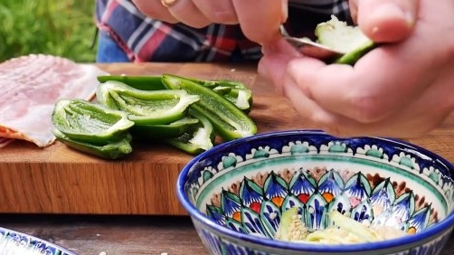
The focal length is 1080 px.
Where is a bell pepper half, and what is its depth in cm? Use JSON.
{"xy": [146, 102], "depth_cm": 83.2}
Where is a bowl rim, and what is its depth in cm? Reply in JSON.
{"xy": [309, 246], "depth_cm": 58.5}
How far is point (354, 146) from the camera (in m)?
0.703
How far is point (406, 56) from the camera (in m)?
0.568
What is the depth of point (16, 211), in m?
0.757
